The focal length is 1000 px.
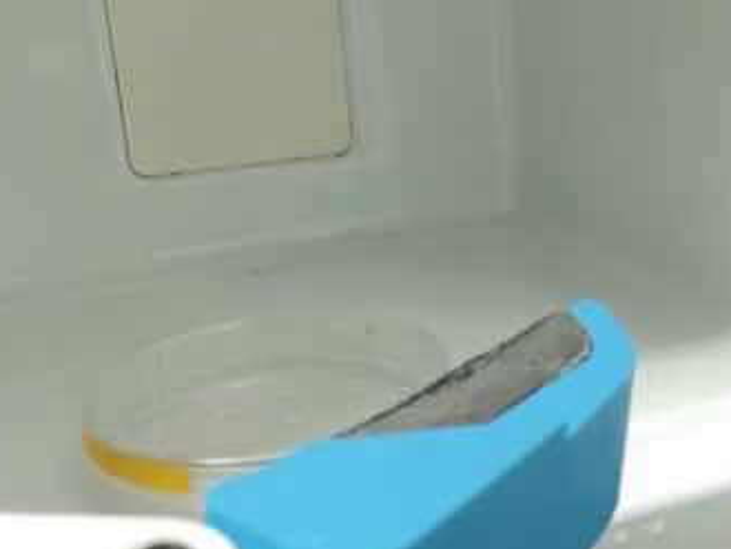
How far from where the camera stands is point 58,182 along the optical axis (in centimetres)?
42.2

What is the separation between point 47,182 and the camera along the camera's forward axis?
421 mm

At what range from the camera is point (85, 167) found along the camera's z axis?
421mm

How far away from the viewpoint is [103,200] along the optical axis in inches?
16.77

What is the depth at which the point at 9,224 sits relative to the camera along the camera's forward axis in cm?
42.4
